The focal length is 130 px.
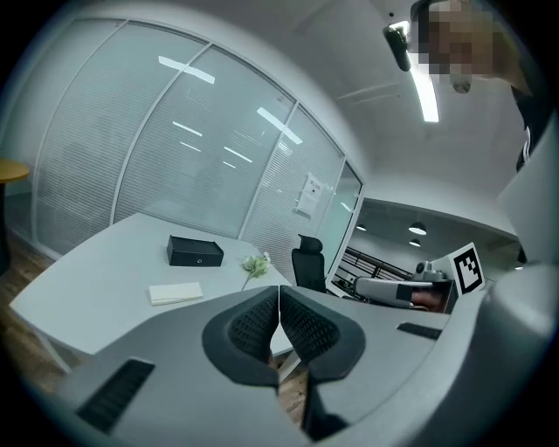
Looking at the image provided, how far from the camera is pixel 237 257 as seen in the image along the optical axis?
845 mm

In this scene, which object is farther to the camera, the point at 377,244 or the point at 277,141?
the point at 377,244

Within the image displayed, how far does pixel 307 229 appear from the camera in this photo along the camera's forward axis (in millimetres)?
1876

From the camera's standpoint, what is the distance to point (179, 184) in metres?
0.901

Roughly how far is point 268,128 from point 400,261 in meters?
4.372

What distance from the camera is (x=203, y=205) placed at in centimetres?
105.4

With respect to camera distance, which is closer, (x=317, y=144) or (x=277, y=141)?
(x=277, y=141)

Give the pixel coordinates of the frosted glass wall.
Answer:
(175, 157)

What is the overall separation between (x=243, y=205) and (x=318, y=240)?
0.882 m

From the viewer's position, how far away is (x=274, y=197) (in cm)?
143.9

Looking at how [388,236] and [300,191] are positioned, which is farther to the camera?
[388,236]

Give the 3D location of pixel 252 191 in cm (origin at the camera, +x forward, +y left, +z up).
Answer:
(128.1, 26.8, 31.9)

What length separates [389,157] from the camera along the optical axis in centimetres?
245.4

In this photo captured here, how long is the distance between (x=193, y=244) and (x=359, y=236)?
4.485 metres

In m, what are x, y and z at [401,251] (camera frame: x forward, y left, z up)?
(2.920, -3.425, -0.776)

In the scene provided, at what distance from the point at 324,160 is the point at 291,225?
1082 mm

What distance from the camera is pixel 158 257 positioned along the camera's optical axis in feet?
1.500

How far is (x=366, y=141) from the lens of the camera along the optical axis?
2.419m
